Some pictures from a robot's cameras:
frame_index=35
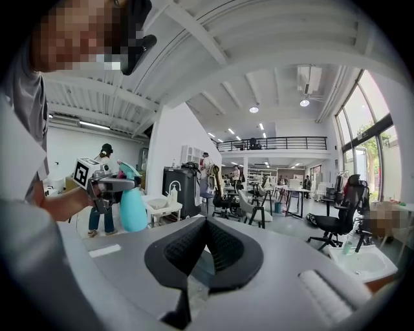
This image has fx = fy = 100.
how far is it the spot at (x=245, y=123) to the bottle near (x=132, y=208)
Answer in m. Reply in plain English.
Straight line: 8.90 metres.

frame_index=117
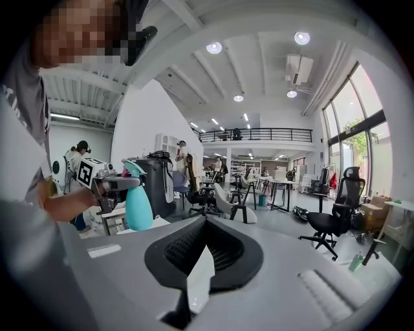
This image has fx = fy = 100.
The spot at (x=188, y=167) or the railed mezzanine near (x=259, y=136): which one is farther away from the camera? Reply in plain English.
That would be the railed mezzanine near (x=259, y=136).

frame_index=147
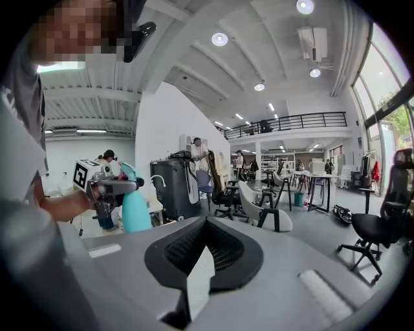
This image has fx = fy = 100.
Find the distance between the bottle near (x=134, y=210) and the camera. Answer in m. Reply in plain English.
0.20 metres, roughly.

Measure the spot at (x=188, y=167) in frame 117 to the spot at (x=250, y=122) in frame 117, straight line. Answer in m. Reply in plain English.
Close to 8.70 metres.

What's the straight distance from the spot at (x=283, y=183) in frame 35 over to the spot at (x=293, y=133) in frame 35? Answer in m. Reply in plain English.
I'd say 3.75 metres.

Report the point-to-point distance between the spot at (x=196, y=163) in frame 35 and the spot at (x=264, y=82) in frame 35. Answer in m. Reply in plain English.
~5.71 metres

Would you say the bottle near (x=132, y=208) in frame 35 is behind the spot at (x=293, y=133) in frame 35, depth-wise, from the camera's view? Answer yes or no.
No.

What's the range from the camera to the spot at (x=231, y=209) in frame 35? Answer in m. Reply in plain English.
Around 1.96 metres.

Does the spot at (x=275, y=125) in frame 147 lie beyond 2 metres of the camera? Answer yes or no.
Yes.

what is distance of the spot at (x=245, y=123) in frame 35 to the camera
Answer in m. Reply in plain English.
It's about 7.53 metres away.

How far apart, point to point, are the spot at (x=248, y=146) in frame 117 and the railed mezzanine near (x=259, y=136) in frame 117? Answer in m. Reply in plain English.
About 0.99 metres, straight-line.

